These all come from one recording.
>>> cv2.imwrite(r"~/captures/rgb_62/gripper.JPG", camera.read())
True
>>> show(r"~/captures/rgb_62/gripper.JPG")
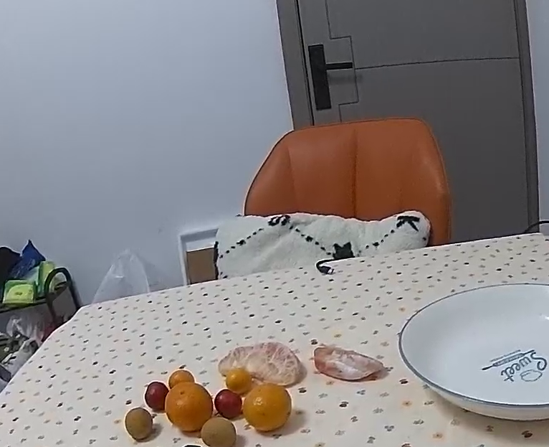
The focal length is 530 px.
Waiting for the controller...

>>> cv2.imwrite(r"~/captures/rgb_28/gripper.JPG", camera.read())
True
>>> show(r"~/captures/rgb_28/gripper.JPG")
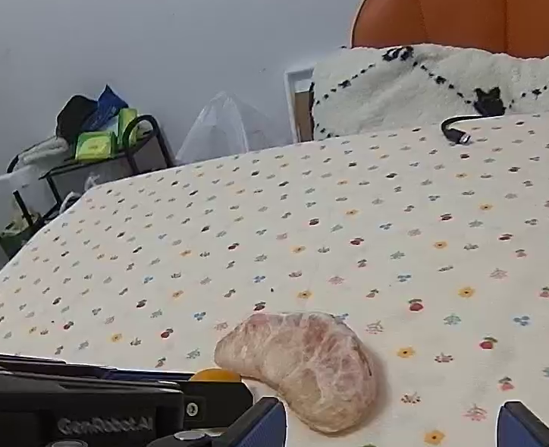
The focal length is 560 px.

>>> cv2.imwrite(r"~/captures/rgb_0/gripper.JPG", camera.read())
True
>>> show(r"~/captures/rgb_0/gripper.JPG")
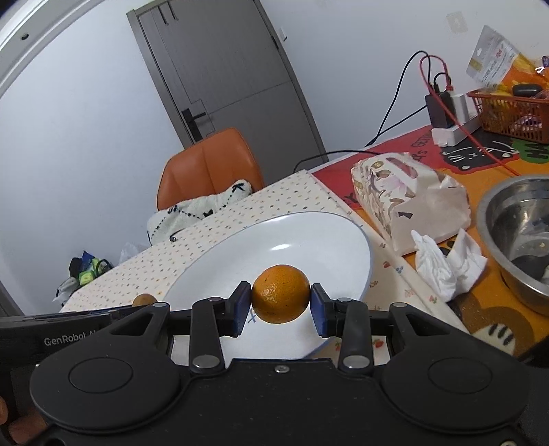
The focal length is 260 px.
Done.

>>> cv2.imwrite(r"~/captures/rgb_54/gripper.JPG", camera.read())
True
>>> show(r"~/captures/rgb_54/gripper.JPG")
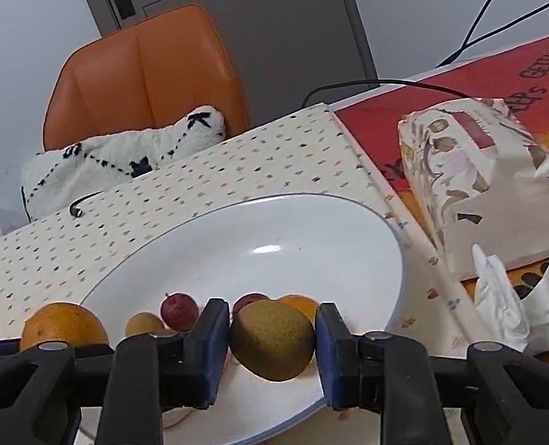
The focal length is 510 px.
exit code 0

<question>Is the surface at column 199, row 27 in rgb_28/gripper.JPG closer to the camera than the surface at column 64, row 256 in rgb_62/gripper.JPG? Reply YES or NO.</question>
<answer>YES</answer>
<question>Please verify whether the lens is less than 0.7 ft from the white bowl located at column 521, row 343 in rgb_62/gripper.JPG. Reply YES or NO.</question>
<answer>NO</answer>
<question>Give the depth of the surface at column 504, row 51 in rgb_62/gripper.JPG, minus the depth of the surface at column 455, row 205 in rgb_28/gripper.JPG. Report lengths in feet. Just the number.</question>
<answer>4.7</answer>
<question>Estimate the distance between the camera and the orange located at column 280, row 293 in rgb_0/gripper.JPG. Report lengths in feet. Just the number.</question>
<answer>0.4</answer>
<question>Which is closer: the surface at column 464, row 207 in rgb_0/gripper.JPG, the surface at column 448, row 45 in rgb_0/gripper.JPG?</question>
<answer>surface at column 464, row 207 in rgb_0/gripper.JPG</answer>
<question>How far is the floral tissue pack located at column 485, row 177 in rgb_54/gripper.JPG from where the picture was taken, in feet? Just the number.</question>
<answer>0.8</answer>
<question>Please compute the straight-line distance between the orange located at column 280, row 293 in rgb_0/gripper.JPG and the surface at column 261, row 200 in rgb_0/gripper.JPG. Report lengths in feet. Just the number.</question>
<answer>1.2</answer>
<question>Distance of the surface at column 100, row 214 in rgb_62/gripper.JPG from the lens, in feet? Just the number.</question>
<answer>6.7</answer>
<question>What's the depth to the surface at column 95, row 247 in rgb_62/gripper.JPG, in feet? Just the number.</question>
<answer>6.8</answer>
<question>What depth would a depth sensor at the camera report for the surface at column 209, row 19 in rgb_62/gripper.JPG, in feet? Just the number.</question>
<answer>6.1</answer>
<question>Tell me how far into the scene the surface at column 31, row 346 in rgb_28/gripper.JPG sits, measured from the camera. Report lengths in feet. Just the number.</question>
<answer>1.2</answer>
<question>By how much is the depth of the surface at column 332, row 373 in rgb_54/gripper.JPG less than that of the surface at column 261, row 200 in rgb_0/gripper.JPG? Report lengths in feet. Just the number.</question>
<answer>1.3</answer>
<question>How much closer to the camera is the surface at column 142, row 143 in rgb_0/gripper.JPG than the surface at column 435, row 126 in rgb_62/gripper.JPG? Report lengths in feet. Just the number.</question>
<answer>1.2</answer>
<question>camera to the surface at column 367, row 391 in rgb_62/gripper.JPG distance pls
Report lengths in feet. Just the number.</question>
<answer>1.4</answer>
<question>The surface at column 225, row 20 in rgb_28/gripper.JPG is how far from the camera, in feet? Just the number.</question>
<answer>5.6</answer>
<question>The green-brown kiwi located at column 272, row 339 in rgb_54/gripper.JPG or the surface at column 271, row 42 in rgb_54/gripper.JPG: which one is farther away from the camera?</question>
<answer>surface at column 271, row 42 in rgb_54/gripper.JPG</answer>
